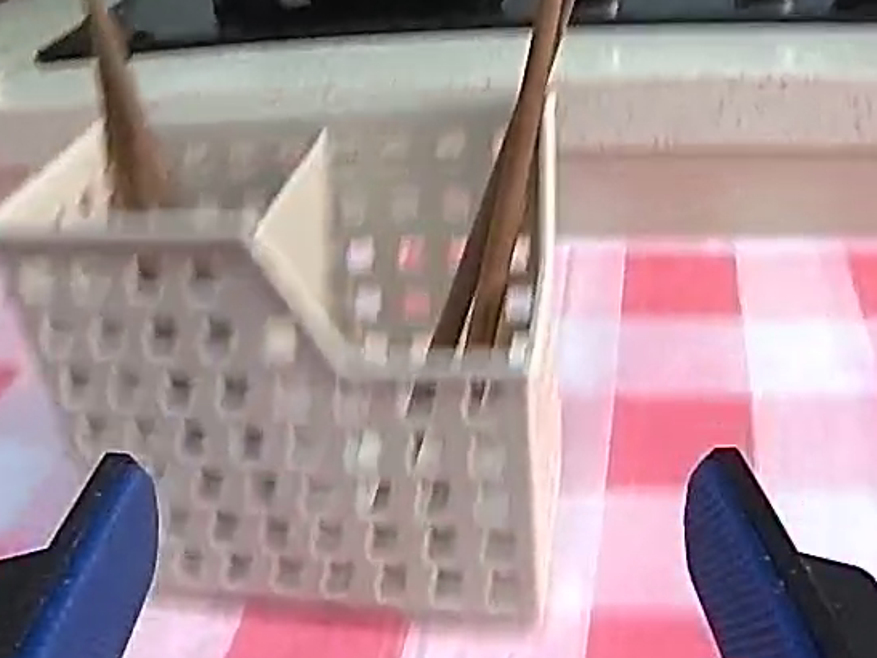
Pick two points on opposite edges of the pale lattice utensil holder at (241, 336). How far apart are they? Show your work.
Physical span ≈ 15.0 cm
Edges: (268, 127), (277, 598)
Apparent span = √((277 − 268)² + (598 − 127)²) = 471 px
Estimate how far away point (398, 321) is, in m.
0.33
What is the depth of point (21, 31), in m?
0.71
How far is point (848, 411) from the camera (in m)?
0.36
